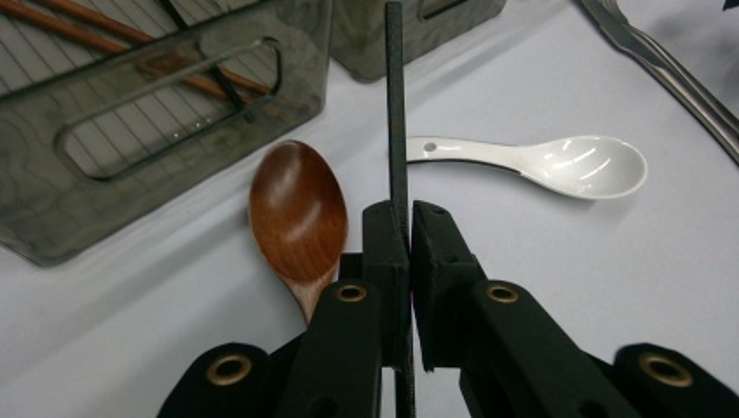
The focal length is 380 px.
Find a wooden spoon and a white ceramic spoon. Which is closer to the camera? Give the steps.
Wooden spoon: pixel (297, 216), depth: about 16.6 cm
White ceramic spoon: pixel (558, 162), depth: about 21.0 cm
Comparison: 16.6 < 21.0
Answer: wooden spoon
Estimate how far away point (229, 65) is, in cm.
21.4
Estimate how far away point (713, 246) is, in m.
0.211
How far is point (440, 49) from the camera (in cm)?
25.6
